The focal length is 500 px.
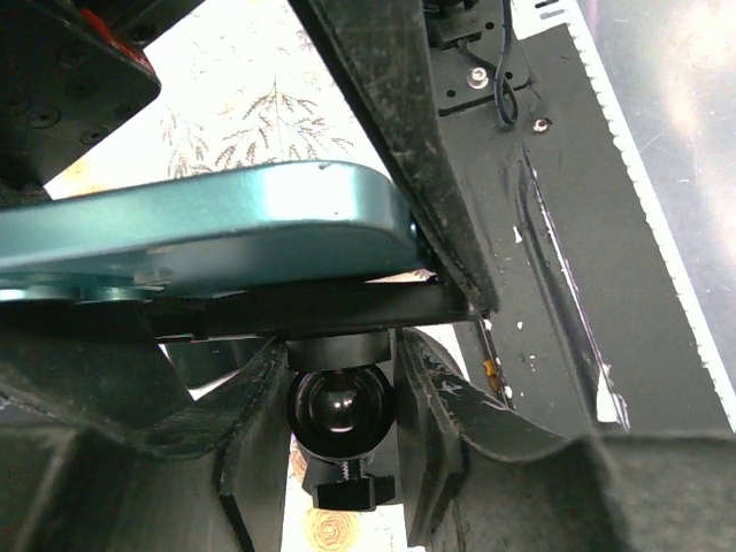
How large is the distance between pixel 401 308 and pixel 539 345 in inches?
9.65

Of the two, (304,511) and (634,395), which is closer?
(304,511)

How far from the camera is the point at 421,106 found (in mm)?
66

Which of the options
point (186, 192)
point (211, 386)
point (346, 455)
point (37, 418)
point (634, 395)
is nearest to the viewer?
point (186, 192)

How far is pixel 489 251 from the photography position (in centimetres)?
33.2

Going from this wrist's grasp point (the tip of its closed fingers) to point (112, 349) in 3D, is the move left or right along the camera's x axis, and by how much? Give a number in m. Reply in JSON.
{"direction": "left", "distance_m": 0.046}

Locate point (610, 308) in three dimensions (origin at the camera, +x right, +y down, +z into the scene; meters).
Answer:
(0.153, 0.021, 0.313)

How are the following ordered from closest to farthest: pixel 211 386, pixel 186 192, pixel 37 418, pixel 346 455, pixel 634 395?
pixel 186 192 < pixel 37 418 < pixel 346 455 < pixel 634 395 < pixel 211 386

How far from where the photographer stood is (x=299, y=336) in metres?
0.11

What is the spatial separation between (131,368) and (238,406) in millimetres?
29

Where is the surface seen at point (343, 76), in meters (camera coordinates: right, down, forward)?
(-0.003, -0.025, 0.062)

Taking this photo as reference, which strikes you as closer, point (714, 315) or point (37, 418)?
point (37, 418)

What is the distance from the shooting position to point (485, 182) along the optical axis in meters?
0.34

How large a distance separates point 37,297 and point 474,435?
65 mm

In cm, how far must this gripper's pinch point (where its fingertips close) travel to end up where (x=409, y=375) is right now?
4.6

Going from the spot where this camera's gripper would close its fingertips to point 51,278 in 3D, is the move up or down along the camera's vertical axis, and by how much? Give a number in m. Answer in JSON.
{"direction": "up", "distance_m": 0.020}

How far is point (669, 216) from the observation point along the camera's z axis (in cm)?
31.9

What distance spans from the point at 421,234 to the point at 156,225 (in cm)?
4.2

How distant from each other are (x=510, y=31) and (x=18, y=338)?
358mm

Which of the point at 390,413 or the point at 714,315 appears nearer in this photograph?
the point at 390,413

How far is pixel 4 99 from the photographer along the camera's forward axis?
8.6 cm

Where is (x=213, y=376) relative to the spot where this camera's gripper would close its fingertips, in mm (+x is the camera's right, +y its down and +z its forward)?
(-100, 48, 184)

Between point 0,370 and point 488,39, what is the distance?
355 mm

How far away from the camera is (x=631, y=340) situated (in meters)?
0.31

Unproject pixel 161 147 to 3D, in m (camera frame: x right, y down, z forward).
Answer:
(-0.158, -0.098, 0.375)

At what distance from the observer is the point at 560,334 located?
1.039 feet

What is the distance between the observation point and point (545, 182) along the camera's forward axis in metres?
0.33
